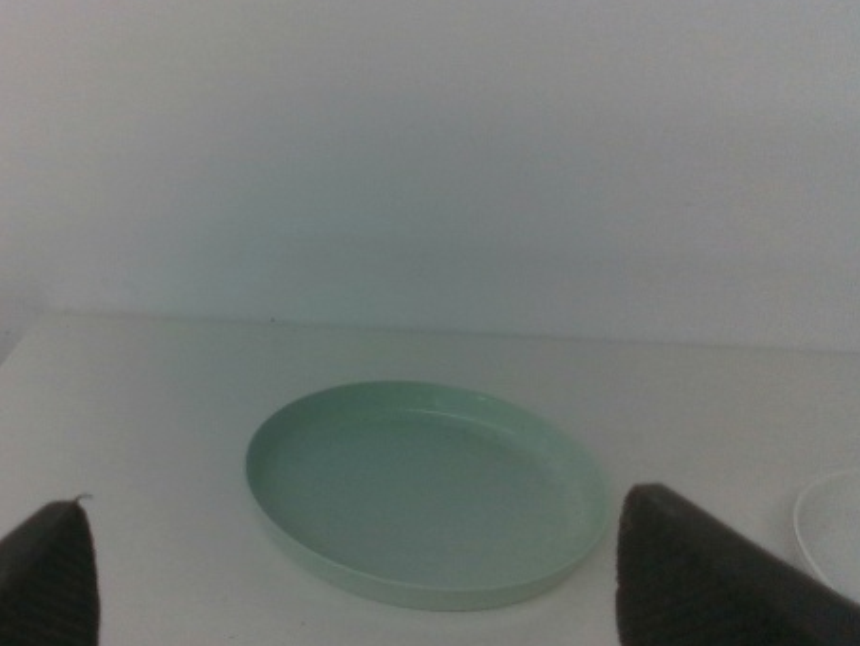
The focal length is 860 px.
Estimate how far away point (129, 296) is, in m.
0.652
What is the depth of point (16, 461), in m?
0.474
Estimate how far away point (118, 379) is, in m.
0.566
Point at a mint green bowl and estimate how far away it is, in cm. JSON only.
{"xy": [432, 499], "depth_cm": 46.1}
